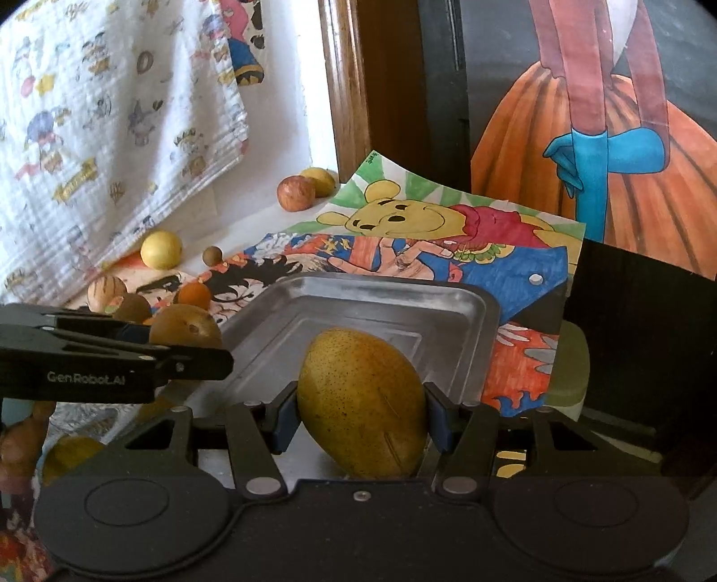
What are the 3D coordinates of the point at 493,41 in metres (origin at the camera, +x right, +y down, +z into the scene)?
(0.253, -0.515, 0.453)

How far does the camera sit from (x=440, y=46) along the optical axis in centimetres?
52.3

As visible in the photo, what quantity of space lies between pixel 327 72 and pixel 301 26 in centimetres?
12.4

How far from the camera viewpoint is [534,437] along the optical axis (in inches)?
2.79

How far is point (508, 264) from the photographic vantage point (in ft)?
0.823

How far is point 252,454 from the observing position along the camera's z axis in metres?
0.066

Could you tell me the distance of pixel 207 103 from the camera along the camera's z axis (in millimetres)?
382

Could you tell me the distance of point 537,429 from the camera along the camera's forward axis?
2.89 inches

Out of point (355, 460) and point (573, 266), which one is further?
point (573, 266)

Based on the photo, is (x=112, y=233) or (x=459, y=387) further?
(x=112, y=233)

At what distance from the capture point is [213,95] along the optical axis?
1.266ft

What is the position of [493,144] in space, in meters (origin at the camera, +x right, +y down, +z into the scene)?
(0.267, -0.335, 0.587)

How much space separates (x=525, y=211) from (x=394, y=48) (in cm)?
40.0

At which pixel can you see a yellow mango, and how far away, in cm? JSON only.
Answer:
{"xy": [361, 403], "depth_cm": 10.9}

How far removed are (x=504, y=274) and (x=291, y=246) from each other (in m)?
0.253

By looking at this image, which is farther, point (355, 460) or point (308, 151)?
point (308, 151)

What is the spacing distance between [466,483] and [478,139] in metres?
0.701

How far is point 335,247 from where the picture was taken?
35.7cm
